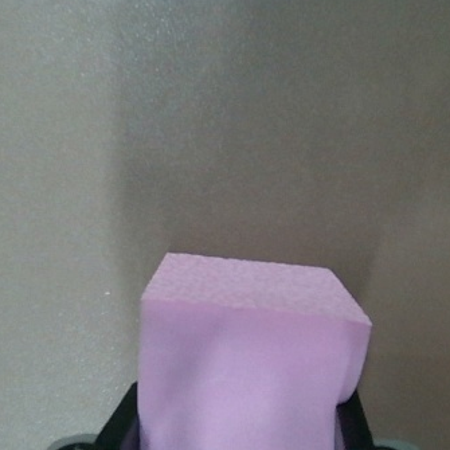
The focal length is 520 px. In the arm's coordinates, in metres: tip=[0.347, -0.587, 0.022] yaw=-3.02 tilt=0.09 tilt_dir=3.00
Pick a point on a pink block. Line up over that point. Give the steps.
Pink block: at (246, 374)
Going straight down, the gripper lands at: (242, 427)
Gap right in the picture ≈ 0.002 m
Gap up in the picture ≈ 0.029 m
Picture right, in the arm's axes = (cos(yaw), sin(yaw)) = (cos(-3.02), sin(-3.02)) = (-0.993, -0.121)
Picture up, in the arm's axes = (-sin(yaw), cos(yaw)) = (0.121, -0.993)
Move = gap right × picture right + gap up × picture up = 0.002 × (-0.993, -0.121) + 0.029 × (0.121, -0.993) = (0.002, -0.029) m
Target = tip + move = (0.347, -0.587) + (0.002, -0.029) = (0.349, -0.616) m
Length of the move = √(0.002² + (-0.029)²) = 0.029 m
Lined up before moving (within 0.02 m)? 0.029 ≥ 0.02, so no
